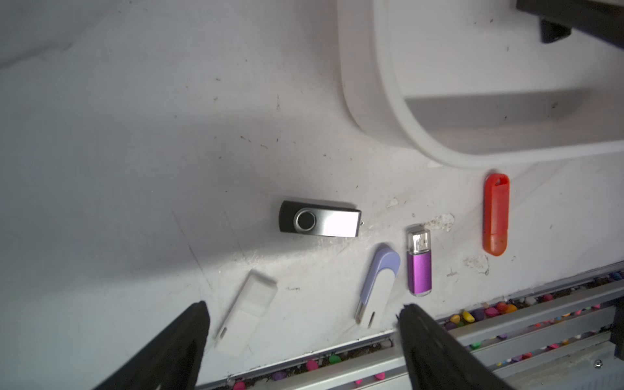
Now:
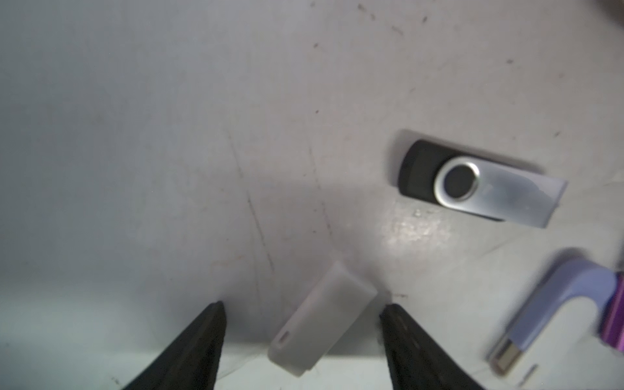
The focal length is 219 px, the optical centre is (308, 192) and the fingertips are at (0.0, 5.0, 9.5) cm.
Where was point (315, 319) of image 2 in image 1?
[243, 315]
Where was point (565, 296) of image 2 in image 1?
[378, 270]
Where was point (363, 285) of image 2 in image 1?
[270, 287]
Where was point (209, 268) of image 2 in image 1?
[166, 296]
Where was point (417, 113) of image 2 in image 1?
[283, 185]
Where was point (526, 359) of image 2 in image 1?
[367, 310]
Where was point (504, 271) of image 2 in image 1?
[350, 262]
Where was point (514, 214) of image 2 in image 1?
[339, 233]
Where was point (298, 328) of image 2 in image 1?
[232, 324]
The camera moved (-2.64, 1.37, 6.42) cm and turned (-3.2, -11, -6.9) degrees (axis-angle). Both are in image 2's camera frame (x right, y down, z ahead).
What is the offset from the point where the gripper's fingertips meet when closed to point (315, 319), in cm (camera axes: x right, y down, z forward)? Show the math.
In image 1: (243, 315)
Lens distortion: small
With the camera's turn undone = (243, 315) rotated by (3.2, 11, 6.9) degrees = (275, 289)
Disparity in x = 275 - 315 = -40 px
Pixels from centre = 275 - 308 = -33 px
Depth = (focal length × move right - pixels from centre × move ahead) / disparity = (219 × (-2.64) - (-33) × 6.42) / (-40) = (-578.16 - (-211.86)) / (-40) = -366.3 / (-40) = 9.2 cm
Right of the camera ≈ 0.3 cm
Down from the camera ≈ 5.0 cm
Offset = (right, down, depth) - fingertips = (0.3, 5.0, 9.2) - (0.0, 5.0, 9.5) = (0.3, 0.0, -0.3) cm
Between the fingers? yes
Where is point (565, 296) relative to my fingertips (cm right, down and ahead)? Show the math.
In image 1: (378, 270)
Lens distortion: small
With the camera's turn undone = (378, 270) rotated by (3.2, 11, 6.9) degrees = (416, 273)
Disparity in x = 416 - 565 = -149 px
Pixels from centre = 416 - 308 = 108 px
Depth = (focal length × move right - pixels from centre × move ahead) / disparity = (219 × (-2.64) - 108 × 6.42) / (-149) = (-578.16 - 693.36) / (-149) = -1271.52 / (-149) = 8.5 cm
Right of the camera ≈ 10.1 cm
Down from the camera ≈ 3.8 cm
Offset = (right, down, depth) - fingertips = (10.1, 3.8, 8.5) - (0.0, 5.0, 9.5) = (10.1, -1.2, -1.0) cm
Between the fingers? no
